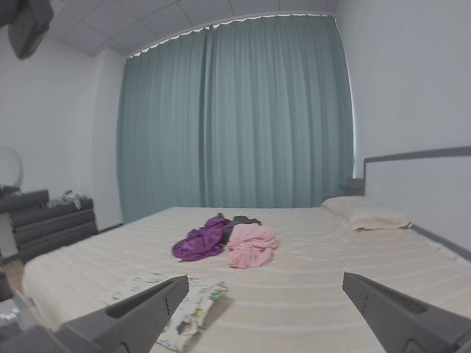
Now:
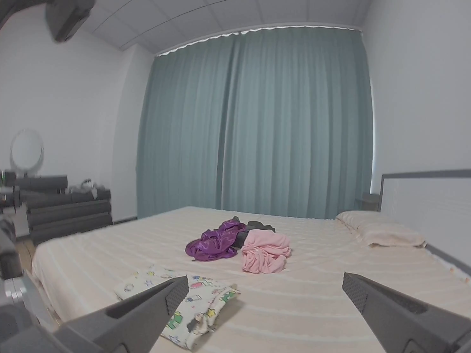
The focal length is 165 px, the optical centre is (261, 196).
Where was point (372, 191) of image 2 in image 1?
[355, 176]
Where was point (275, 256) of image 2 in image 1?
[262, 249]
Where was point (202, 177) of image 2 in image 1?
[184, 176]
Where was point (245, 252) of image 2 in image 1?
[231, 248]
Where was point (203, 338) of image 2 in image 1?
[193, 339]
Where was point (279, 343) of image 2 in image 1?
[270, 336]
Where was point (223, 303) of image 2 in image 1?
[211, 302]
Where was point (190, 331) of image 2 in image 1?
[180, 333]
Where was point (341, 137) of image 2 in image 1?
[321, 125]
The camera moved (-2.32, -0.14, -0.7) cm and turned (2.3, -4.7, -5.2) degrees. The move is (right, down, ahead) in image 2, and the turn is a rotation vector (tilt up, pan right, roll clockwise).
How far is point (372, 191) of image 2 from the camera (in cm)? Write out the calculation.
Same point in image 1: (355, 176)
Lens distortion: too large to triangulate
Estimated depth ≈ 161.8 cm
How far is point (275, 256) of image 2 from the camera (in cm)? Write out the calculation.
Same point in image 1: (262, 249)
Lens distortion: small
With the camera's turn undone = (262, 249) rotated by (-2.3, 4.7, 5.2) degrees = (270, 257)
Shift in x = 270 - 275 = -5 px, too small to triangulate
Estimated depth ≈ 65.5 cm
